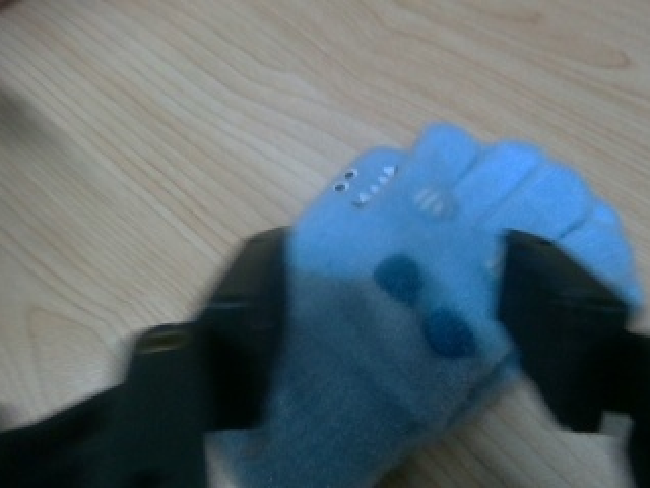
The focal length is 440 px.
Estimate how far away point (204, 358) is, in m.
0.07
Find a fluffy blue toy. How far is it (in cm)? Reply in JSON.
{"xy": [397, 360], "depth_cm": 10.8}
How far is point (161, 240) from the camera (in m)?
0.15
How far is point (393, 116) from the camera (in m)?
0.17
